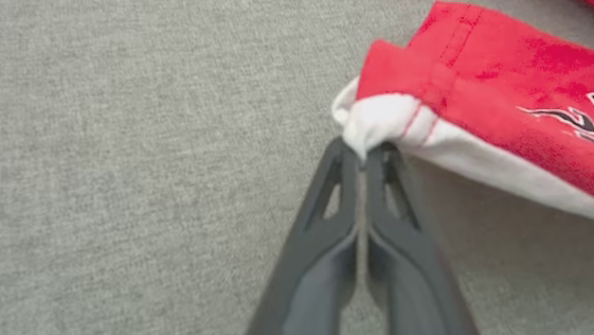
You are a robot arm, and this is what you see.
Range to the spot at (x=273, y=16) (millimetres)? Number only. 201
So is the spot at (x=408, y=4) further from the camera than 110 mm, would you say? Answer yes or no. yes
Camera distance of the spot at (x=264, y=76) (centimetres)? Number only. 18.2
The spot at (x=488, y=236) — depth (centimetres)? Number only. 15.5
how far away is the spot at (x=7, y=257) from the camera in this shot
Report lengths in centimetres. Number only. 13.9
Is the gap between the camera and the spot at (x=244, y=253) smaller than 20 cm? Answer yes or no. yes
